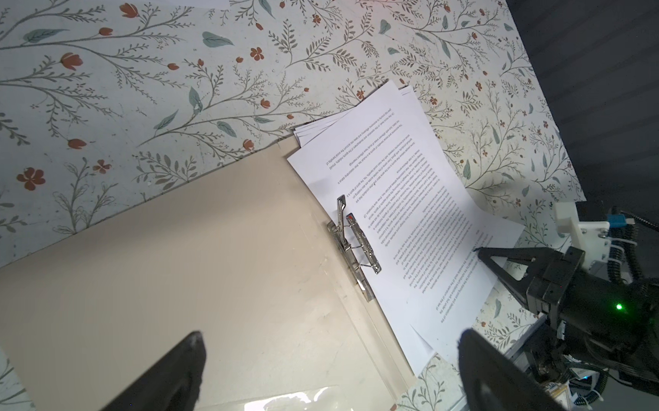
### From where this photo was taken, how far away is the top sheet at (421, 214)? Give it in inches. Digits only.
14.1

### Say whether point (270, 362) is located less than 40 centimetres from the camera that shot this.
Yes

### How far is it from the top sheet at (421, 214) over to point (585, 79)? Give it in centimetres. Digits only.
53.0

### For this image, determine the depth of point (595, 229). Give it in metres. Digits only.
0.299

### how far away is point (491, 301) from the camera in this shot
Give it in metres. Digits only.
0.386

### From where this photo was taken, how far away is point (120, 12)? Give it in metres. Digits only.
0.255

